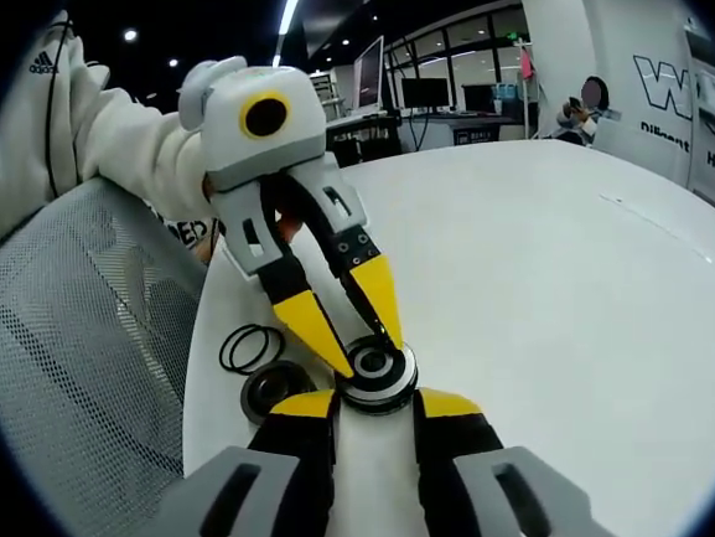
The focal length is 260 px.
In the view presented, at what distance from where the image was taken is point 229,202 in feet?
0.45

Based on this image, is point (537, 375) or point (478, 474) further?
point (537, 375)

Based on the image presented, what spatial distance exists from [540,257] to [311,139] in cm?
20.7

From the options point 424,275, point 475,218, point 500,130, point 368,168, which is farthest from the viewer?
point 500,130

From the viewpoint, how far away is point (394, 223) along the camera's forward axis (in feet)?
0.95

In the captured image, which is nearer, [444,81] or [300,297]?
[300,297]

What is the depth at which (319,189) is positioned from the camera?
0.15 meters

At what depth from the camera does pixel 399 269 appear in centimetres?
21.6

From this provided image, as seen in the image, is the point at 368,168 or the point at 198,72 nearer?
the point at 198,72

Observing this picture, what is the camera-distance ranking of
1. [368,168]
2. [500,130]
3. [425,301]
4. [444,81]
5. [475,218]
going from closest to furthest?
[425,301] → [475,218] → [368,168] → [500,130] → [444,81]

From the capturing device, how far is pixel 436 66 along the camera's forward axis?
333.2cm

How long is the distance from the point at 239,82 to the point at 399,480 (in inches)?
8.05

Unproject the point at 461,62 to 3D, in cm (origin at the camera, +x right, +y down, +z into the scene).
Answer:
(156.9, -317.6, 287.8)

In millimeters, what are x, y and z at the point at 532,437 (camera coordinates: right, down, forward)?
(81, 80, 84)

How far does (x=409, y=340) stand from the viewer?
154 millimetres

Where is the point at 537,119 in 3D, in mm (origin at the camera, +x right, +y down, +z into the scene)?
(1663, -1395, 1728)

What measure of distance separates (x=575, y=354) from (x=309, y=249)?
0.25m

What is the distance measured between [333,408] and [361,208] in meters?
0.10

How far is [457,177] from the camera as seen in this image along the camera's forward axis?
1.313 ft

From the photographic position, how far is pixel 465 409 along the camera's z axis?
0.08 meters

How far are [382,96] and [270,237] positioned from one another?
693mm

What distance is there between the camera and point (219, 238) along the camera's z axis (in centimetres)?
36.6

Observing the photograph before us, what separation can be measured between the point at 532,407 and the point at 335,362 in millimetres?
103
